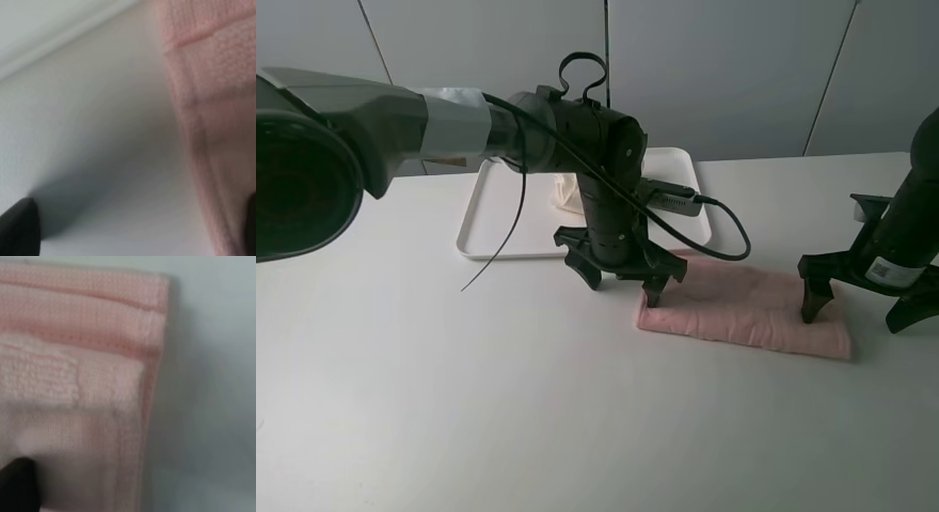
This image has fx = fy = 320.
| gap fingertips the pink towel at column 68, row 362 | 53 millimetres |
